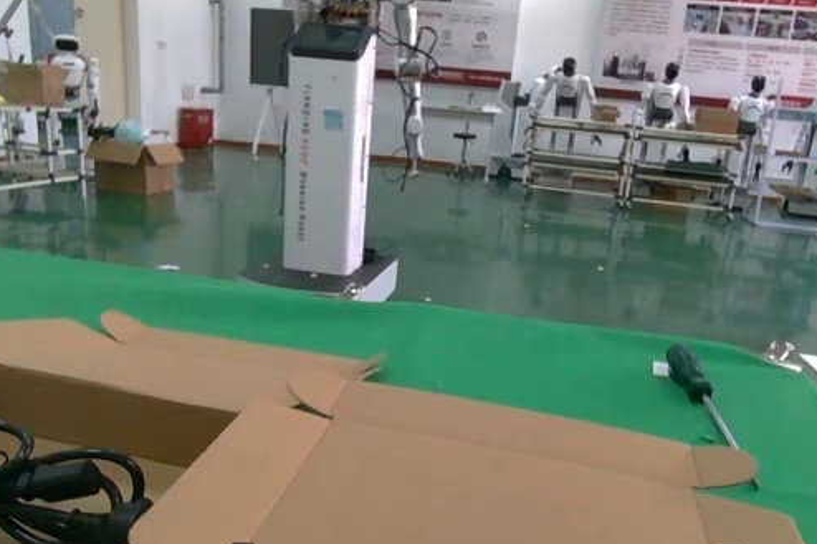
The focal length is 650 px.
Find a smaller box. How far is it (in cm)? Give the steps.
Location: (713, 121)
Edges: (694, 118), (739, 123)
Size in the image = √((739 - 694)² + (123 - 118)²) = 45 px
True size ≈ 40.3 cm
Distance = focal length · true size / size in the image = 650 · 40.3 / 45 = 582.1 cm
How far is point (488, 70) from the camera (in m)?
6.57
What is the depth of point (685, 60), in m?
6.19
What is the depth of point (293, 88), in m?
2.42
